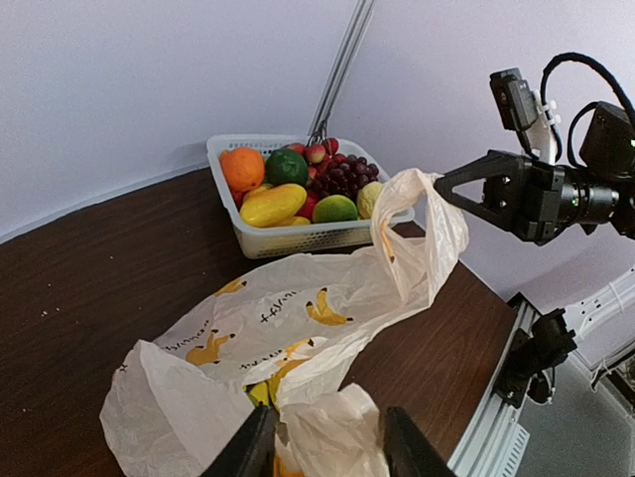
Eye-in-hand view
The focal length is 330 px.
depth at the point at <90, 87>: 15.3 in
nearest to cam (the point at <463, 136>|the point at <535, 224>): the point at <535, 224>
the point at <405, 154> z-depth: 31.3 in
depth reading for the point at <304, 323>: 12.5 in
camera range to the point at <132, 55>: 16.0 in
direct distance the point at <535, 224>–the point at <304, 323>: 9.0 in
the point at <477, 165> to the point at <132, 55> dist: 20.4 in
